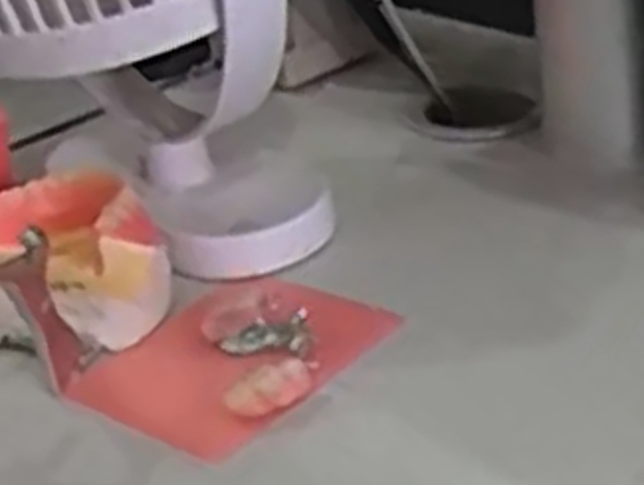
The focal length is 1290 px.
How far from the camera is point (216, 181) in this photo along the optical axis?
528 millimetres

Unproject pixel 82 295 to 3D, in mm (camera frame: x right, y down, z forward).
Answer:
(-83, 19, 451)

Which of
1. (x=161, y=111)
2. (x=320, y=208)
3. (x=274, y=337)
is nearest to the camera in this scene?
(x=274, y=337)

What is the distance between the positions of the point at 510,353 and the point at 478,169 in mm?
148

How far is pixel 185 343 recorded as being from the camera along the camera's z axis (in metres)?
0.443

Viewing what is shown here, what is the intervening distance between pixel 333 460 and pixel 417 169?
8.07 inches

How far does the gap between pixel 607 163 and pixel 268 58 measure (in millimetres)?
159

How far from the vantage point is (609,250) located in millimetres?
474

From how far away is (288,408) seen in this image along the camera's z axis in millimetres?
401

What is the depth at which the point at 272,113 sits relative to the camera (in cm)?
61.6

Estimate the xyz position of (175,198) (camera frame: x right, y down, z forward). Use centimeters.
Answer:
(-5.9, -1.7, 52.6)

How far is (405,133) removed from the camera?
594 millimetres

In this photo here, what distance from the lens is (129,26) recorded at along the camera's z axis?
17.55 inches

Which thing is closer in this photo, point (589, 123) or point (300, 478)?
point (300, 478)

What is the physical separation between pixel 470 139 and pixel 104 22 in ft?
0.646

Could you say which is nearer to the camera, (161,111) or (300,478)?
(300,478)

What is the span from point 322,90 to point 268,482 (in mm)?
320

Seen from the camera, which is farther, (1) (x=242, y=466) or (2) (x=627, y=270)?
(2) (x=627, y=270)

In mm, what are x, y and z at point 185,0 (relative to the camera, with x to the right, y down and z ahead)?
(-47, -83, 453)

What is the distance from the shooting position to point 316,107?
636 millimetres

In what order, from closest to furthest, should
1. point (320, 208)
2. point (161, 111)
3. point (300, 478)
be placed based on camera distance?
point (300, 478), point (320, 208), point (161, 111)

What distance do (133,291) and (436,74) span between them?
9.47 inches

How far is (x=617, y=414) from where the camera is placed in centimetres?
38.8
